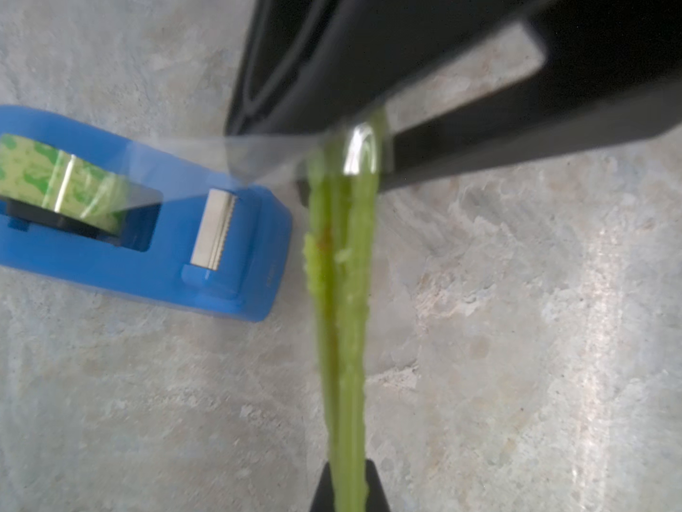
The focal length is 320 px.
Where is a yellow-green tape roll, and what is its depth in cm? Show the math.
Location: (34, 174)
Opposite edges: (50, 210), (68, 154)
Span in the image = √((68 − 50)² + (210 − 154)²) = 59 px
Actual span ≈ 1.8 cm
Depth = focal length × actual span ÷ span in the image = 320 × 1.8 ÷ 59 = 9.8 cm
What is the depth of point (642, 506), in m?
0.121
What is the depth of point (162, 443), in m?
0.141
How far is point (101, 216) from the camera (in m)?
0.110
